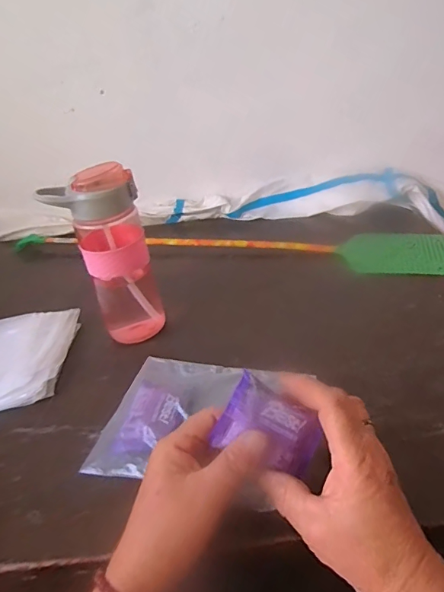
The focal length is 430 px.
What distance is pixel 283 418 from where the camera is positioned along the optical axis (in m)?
0.338

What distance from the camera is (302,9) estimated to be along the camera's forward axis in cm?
69.7

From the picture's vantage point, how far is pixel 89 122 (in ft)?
2.639

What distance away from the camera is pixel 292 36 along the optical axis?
724 mm

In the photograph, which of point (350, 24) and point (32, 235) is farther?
point (32, 235)

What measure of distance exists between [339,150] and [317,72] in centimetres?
15.5

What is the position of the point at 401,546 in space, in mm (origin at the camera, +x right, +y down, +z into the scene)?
(113, 155, 278)

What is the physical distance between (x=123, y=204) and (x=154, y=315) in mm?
166

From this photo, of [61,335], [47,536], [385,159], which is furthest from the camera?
[385,159]

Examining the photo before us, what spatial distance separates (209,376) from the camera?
480mm

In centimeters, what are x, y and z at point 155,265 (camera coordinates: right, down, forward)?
(-10.3, -5.0, 68.4)

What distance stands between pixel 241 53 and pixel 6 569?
773 mm

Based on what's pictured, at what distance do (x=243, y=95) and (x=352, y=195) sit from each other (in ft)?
0.933

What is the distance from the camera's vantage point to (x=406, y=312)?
21.27 inches

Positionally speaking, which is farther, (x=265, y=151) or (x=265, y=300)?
(x=265, y=151)

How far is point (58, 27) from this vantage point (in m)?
0.722

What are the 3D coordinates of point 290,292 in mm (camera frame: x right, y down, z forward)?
(102, -6, 626)

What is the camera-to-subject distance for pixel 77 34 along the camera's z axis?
0.727m

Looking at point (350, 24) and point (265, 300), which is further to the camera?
point (350, 24)

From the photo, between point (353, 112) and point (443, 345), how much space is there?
20.59 inches

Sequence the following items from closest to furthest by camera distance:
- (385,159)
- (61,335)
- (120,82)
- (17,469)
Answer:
1. (17,469)
2. (61,335)
3. (120,82)
4. (385,159)

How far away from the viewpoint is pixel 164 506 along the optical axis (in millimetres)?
313

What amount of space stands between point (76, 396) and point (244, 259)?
0.325 meters
